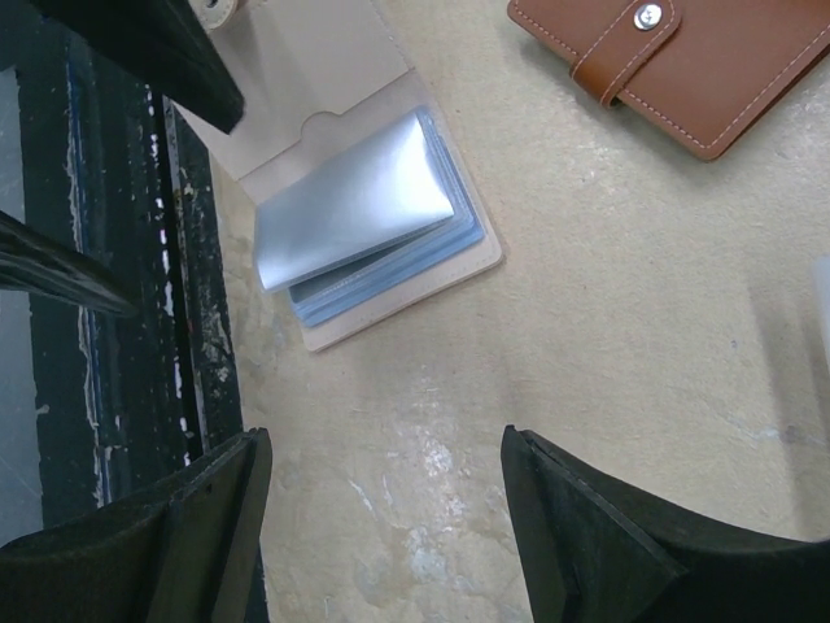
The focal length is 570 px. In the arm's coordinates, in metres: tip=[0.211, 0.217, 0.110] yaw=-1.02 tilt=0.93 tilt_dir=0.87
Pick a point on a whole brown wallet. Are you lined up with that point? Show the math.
Whole brown wallet: pixel (698, 61)
Spot straight below the gripper: (481, 392)
Gap right in the picture ~ 0.085 m
Gap up in the picture ~ 0.121 m
Picture right, in the arm's axes = (cos(yaw), sin(yaw)) = (cos(-1.02), sin(-1.02)) = (0.523, -0.852)
Picture up, in the arm's axes = (-sin(yaw), cos(yaw)) = (0.852, 0.523)
Move = gap right * picture right + gap up * picture up = 0.085 * (0.523, -0.852) + 0.121 * (0.852, 0.523) = (0.148, -0.009) m
Goal = tip + move = (0.211, 0.217) + (0.148, -0.009) = (0.359, 0.208) m
Length of the move = sqrt(0.148**2 + (-0.009)**2) = 0.148 m
Lined up (within 0.02 m)? 0.148 >= 0.02, so no
